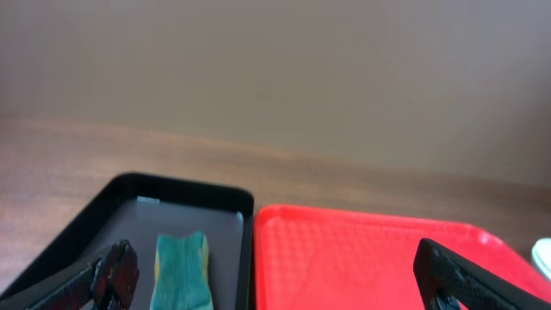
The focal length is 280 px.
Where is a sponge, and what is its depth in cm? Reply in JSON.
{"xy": [182, 291], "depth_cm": 25.1}
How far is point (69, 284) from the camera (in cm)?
6.6
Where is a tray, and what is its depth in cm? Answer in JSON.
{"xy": [146, 206], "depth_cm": 38.5}
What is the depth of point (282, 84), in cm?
57.4
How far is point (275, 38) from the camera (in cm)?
53.2
